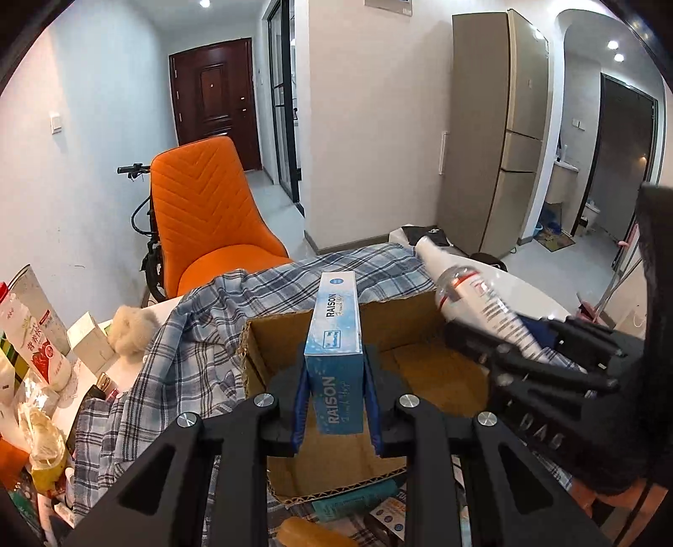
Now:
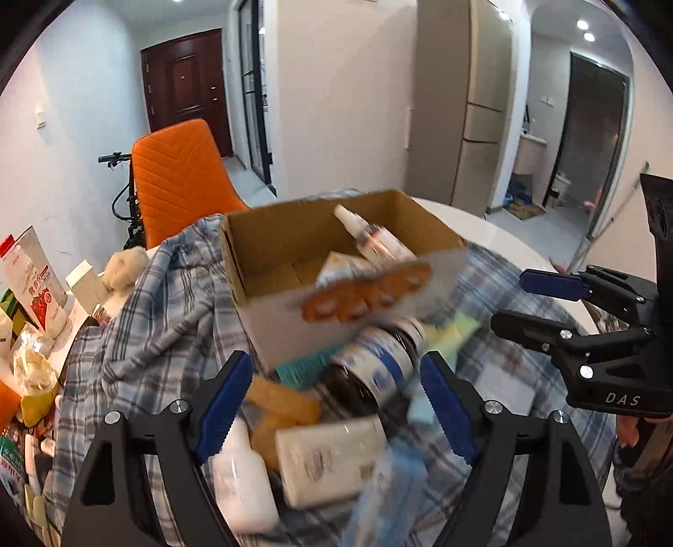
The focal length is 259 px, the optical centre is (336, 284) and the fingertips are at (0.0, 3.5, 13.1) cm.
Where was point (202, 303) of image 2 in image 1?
[220, 408]
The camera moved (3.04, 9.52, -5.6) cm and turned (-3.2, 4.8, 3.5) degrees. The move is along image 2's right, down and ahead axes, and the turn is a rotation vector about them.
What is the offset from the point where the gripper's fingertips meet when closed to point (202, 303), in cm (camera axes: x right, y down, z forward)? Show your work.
In image 1: (220, 408)
Lens distortion: too large to triangulate
Depth by eye: about 26.7 cm
Right of the camera: about -15.4 cm
Down from the camera: about 2.2 cm
From the fingertips = (right, down, depth) - fingertips = (-15.4, 2.2, 26.7) - (0.0, 3.5, 13.1) = (-15.4, -1.3, 13.6) cm
Is that point where the fingertips would close? no
